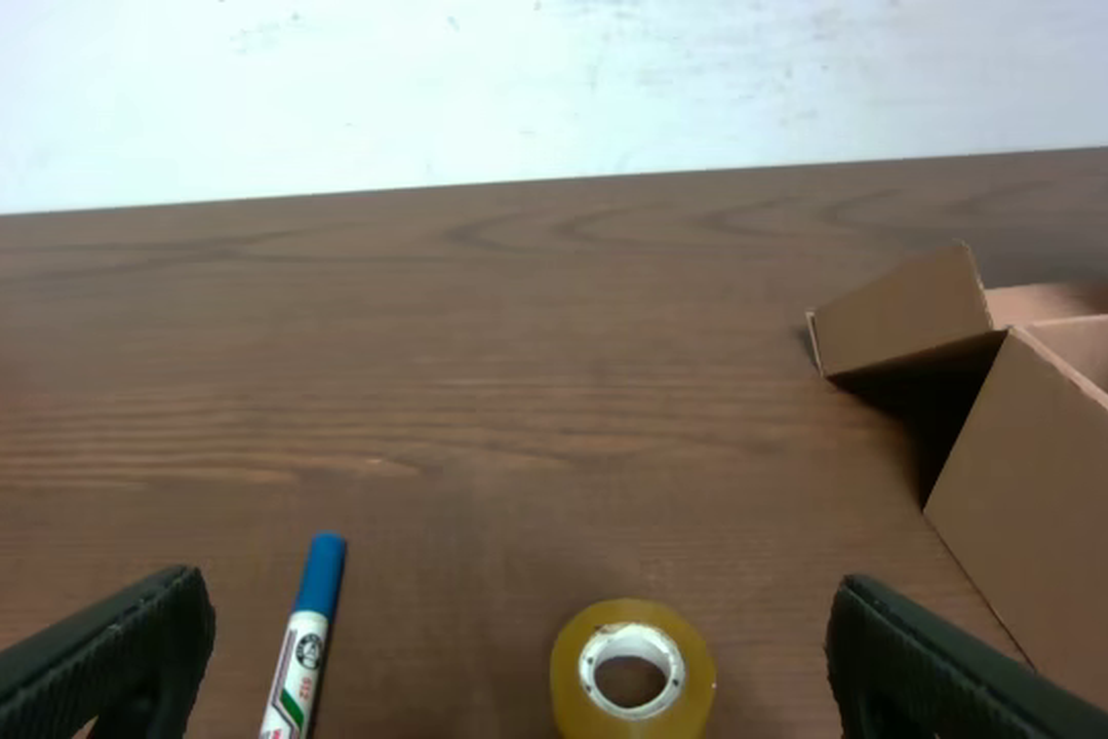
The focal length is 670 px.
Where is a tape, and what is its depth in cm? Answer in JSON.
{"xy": [624, 627], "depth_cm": 23.8}
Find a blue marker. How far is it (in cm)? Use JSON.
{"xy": [300, 676], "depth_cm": 23.6}
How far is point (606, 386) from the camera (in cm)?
37.4
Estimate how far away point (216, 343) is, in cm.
43.0
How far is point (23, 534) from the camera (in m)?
0.31
